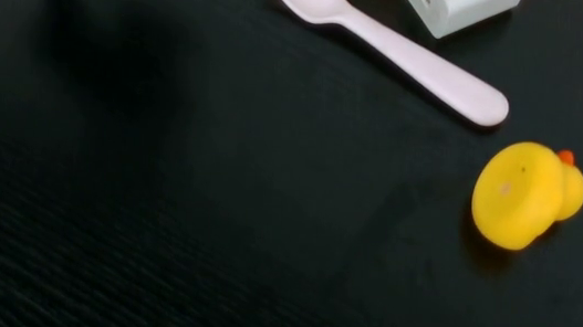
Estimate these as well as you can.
Is the yellow rubber duck narrow enough to fit between fingers with a 0.97 inches opening? Format: JSON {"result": false}
Does the yellow rubber duck have to move left or right to be centred horizontally in the picture? Format: JSON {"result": "left"}
